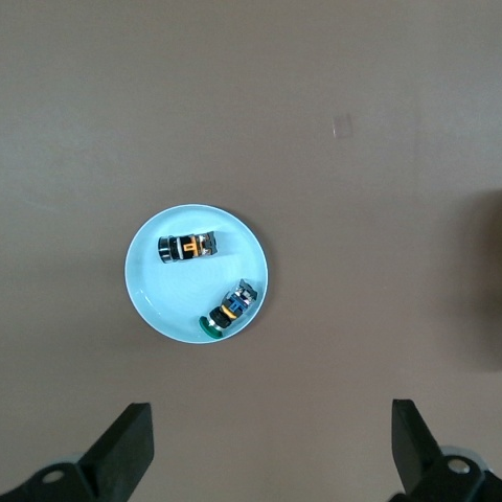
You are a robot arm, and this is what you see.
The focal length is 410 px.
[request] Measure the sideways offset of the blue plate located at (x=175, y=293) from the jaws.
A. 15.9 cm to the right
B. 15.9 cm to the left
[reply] B
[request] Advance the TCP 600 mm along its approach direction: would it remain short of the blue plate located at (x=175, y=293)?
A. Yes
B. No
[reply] B
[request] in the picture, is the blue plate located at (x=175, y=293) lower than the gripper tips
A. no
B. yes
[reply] A
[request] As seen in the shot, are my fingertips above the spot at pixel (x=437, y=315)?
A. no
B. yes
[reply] A
